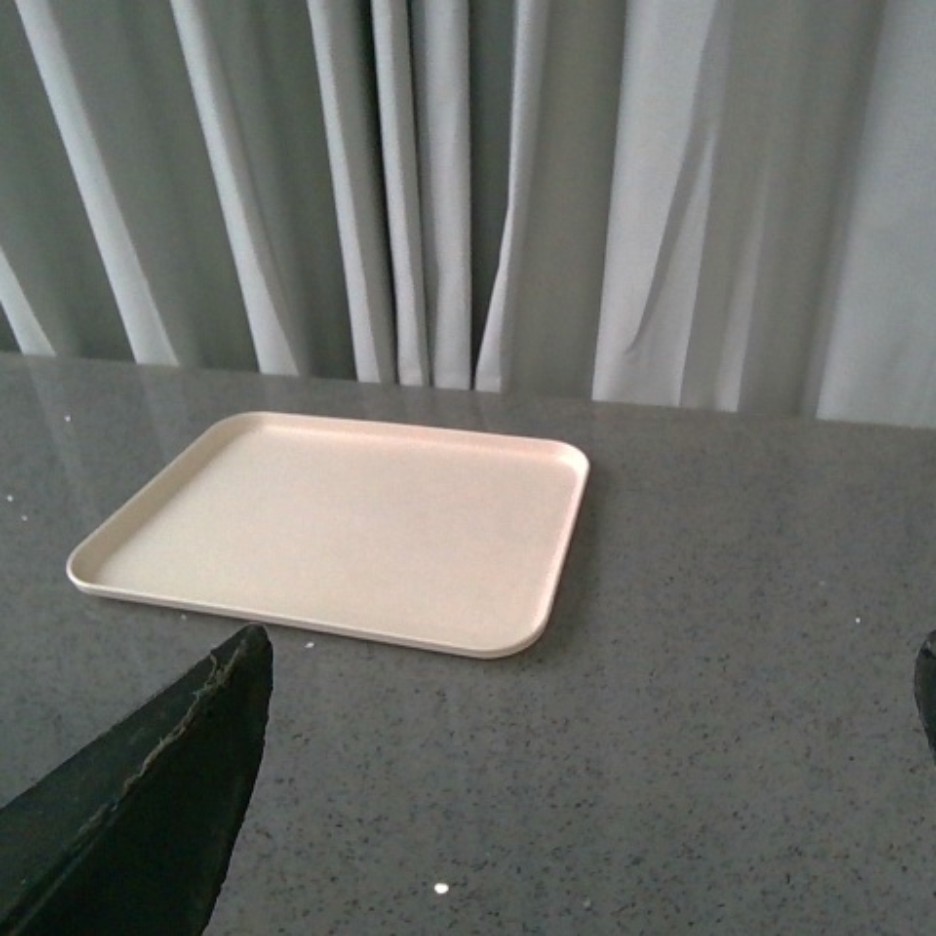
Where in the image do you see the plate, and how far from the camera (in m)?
(x=346, y=527), 0.526 metres
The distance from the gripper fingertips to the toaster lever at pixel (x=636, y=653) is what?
No toaster lever visible
